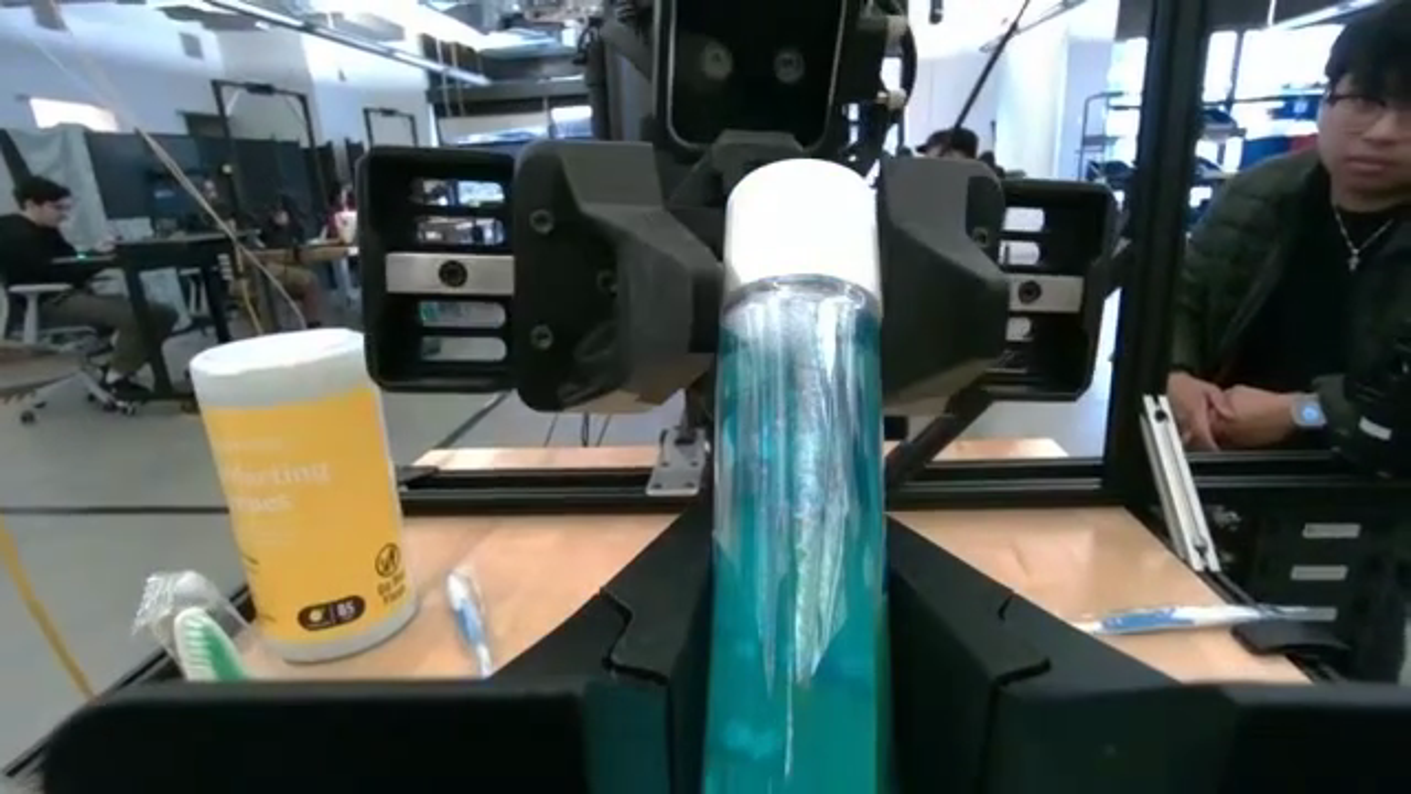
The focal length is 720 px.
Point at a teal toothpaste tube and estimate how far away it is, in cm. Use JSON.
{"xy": [794, 486], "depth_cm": 7.9}
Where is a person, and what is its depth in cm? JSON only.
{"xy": [1301, 243], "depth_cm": 110.3}
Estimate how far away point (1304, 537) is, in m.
0.636
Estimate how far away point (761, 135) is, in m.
0.191
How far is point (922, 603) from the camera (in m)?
0.075
